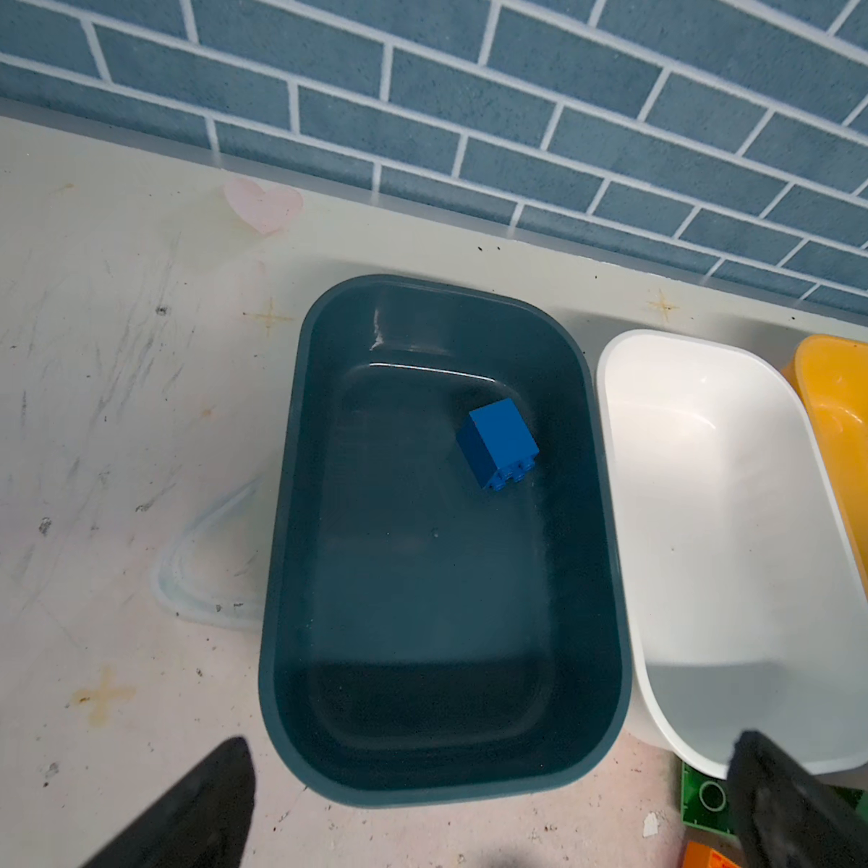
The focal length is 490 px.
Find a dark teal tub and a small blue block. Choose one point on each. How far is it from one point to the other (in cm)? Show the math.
Dark teal tub: pixel (447, 667), depth ≈ 26.7 cm
Small blue block: pixel (495, 441), depth ≈ 29.4 cm
Offset in the image plane ≈ 11.9 cm
Depth offset = 29.4 - 26.7 = 2.7 cm
Straight-line distance = sqrt(offset in the image plane^2 + depth offset^2) = sqrt(11.9^2 + 2.7^2) = 12.2 cm
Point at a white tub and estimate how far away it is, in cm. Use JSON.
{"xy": [751, 625], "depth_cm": 33.5}
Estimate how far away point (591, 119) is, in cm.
36.5
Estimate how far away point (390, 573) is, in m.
0.277
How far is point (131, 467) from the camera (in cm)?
26.3
